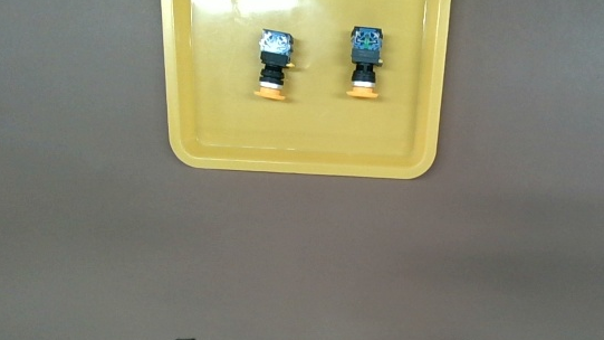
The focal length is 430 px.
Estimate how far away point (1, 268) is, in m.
0.620
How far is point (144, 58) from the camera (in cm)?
54.2
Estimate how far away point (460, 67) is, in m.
0.537
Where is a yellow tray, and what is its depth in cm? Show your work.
Location: (189, 57)
Opposite edges: (164, 49), (444, 65)
Span in the image = √((444 − 164)² + (65 − 49)²) = 280 px
Physical span ≈ 33.5 cm
Depth = focal length × physical span / span in the image = 430 × 33.5 / 280 = 51.4 cm
